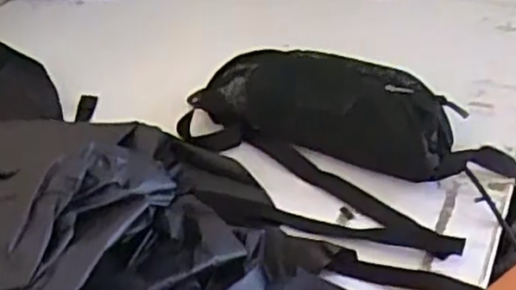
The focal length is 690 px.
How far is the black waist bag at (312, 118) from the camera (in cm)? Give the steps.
Edge pixels: (191, 95), (461, 171)
Physical span ≈ 31.0 cm
Span in the image = √((461 − 191)² + (171 − 95)²) = 280 px
Depth = focal length × physical span ÷ span in the image = 690 × 31.0 ÷ 280 = 76.4 cm
